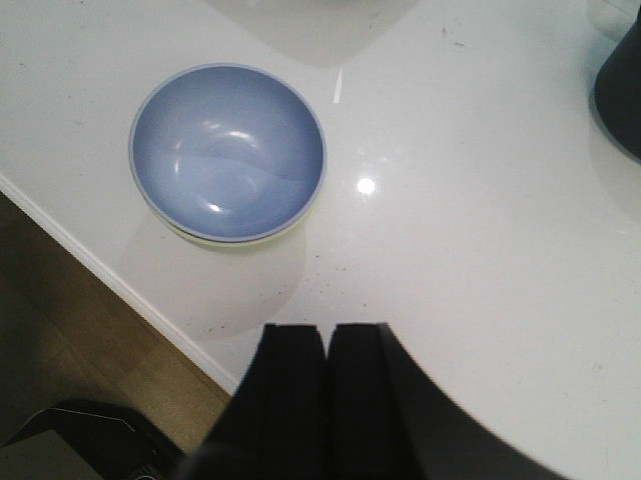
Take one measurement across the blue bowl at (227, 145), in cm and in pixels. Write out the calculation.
Real size ~ 13.3 cm
Opposite edges: (129, 153), (324, 153)
Size in the image = 324 - 129 = 195 px
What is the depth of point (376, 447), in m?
0.08
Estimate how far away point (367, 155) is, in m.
0.44
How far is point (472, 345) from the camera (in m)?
0.37
